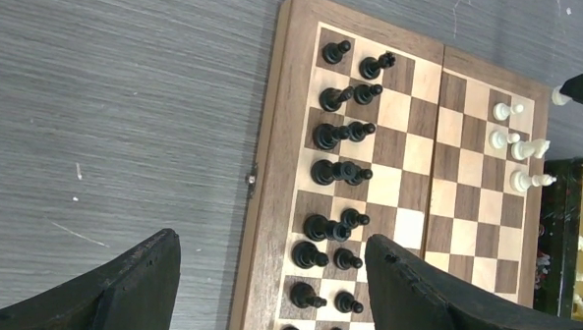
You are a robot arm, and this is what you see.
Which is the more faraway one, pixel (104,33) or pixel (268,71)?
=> Pixel (268,71)
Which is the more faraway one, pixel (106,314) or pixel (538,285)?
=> Pixel (538,285)
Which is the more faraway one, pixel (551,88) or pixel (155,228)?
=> Pixel (551,88)
